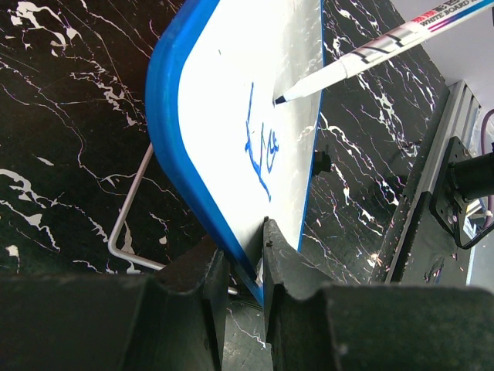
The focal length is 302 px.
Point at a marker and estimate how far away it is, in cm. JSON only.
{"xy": [371, 52], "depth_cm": 13.1}
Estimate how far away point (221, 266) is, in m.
0.096
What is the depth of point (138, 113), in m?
0.245
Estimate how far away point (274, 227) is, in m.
0.133
